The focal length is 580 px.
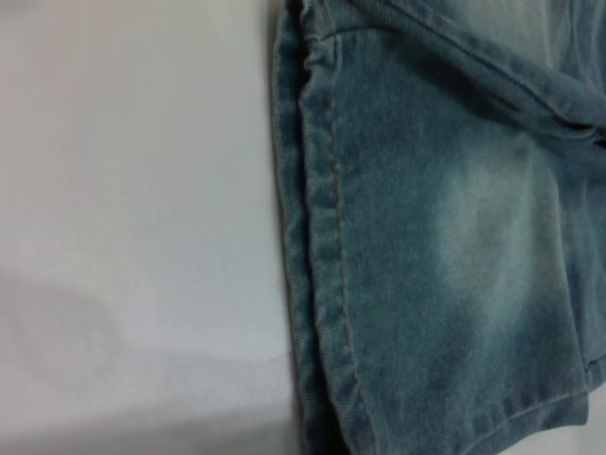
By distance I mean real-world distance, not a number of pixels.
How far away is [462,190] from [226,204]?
5.37 inches

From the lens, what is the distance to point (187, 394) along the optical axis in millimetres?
153

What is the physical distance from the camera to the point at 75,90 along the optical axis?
133 mm

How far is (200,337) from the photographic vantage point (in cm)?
15.6

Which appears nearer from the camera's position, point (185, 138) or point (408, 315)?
point (185, 138)

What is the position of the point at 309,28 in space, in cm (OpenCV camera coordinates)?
(0.4, -6.2, 17.9)

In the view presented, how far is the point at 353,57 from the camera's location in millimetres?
202

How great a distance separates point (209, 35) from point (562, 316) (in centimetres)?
25.7

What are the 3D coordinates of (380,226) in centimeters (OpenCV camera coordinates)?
(3.1, -0.1, 21.3)

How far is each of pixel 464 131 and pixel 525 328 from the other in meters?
0.112

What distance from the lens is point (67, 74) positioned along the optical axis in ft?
0.431

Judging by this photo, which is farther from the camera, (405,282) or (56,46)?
(405,282)

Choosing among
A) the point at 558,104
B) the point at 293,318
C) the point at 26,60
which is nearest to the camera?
the point at 26,60

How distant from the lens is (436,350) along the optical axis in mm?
238

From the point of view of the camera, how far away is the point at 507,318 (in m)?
0.290

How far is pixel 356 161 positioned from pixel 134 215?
0.088m

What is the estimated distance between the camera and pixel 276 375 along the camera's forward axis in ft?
0.581

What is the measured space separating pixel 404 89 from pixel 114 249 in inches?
5.41

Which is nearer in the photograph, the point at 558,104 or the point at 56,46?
the point at 56,46

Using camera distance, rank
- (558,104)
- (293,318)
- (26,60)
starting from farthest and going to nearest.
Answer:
(558,104) → (293,318) → (26,60)

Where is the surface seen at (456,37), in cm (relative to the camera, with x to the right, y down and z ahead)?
(6.0, -7.2, 21.8)

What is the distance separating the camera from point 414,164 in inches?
9.12

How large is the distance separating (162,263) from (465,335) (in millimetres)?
158
